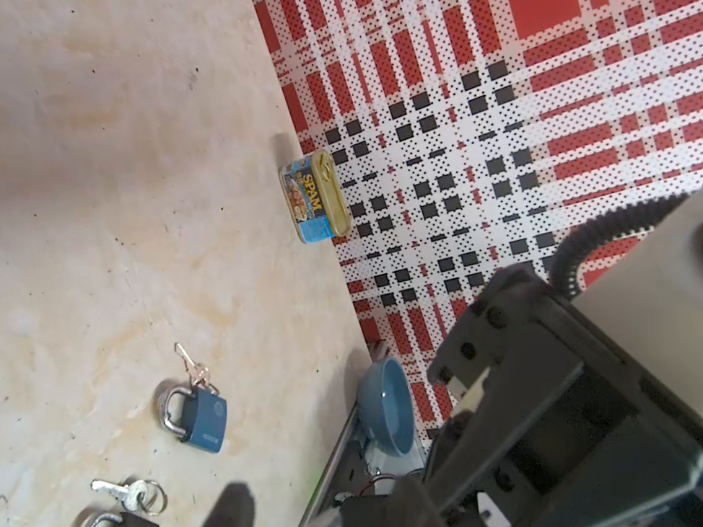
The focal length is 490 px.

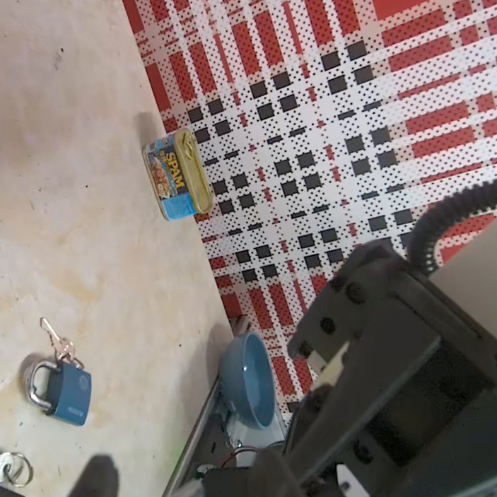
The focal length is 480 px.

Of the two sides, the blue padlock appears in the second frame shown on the left.
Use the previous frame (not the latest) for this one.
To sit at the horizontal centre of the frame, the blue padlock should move right.
